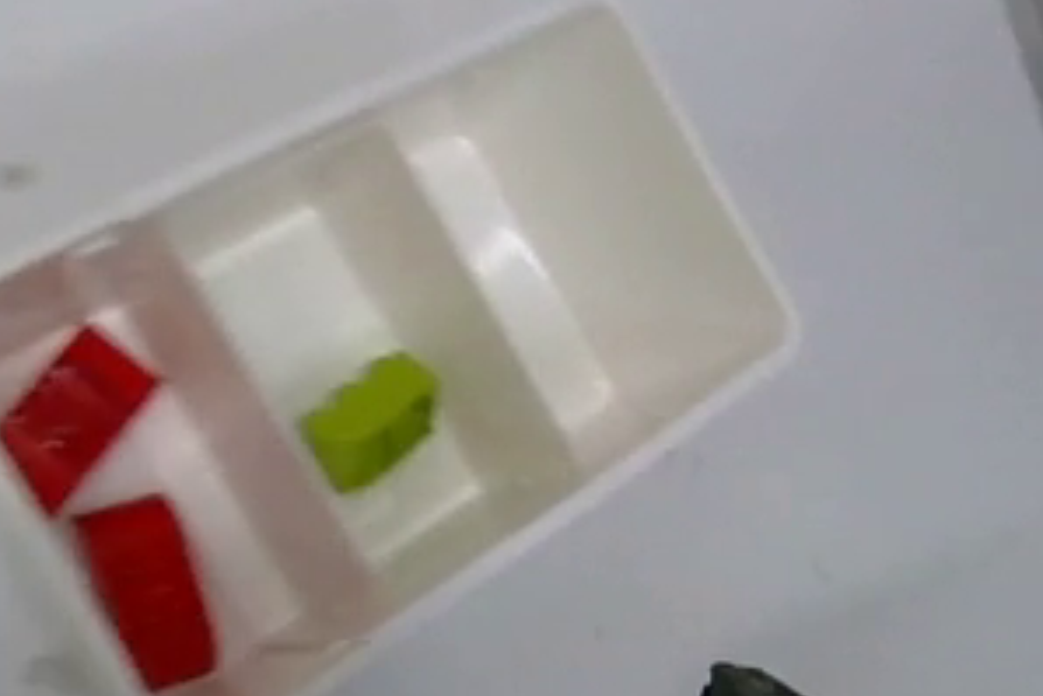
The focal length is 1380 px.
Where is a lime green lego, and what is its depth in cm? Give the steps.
Position in the image: (379, 414)
Edges: (349, 385), (402, 455)
Size in pixels = sqrt((402 - 349)^2 + (455 - 385)^2) = 88 px
True size: about 3.0 cm
Distance from the camera = focal length * true size / size in pixels = 1380 * 3.0 / 88 = 47.0 cm
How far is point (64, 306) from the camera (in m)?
0.423
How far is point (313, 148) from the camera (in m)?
0.421
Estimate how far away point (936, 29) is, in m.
0.660
